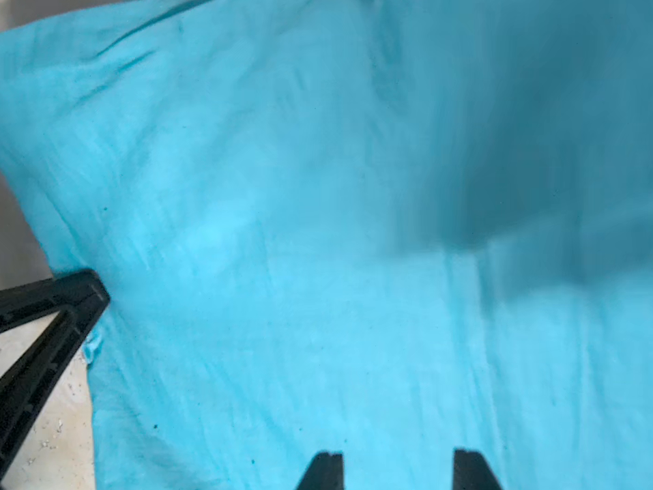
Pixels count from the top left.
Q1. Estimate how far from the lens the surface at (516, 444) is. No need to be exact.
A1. 14cm

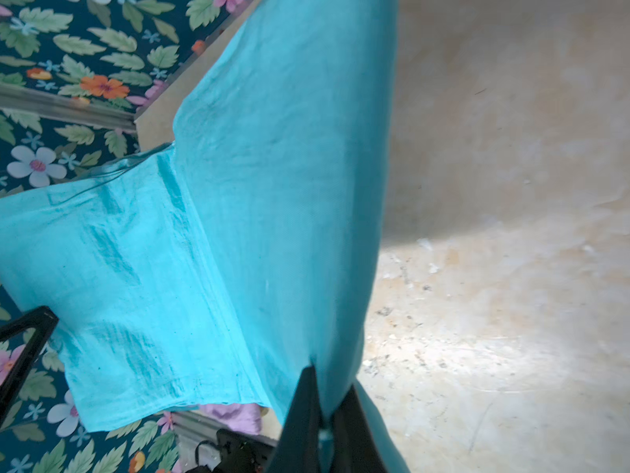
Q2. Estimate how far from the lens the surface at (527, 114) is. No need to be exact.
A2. 25cm

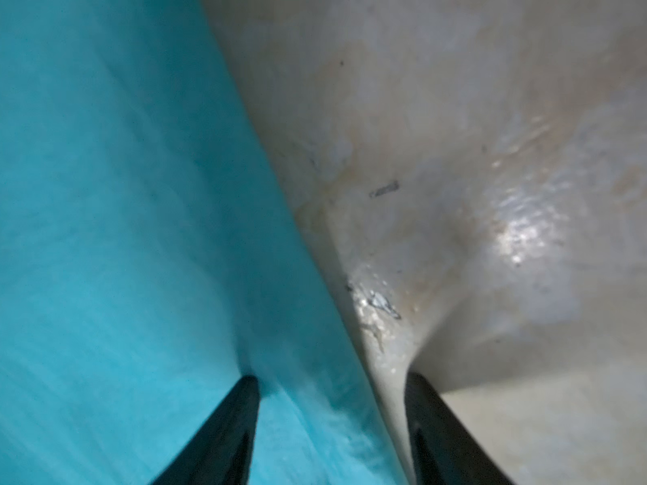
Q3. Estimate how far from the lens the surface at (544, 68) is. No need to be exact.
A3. 5cm

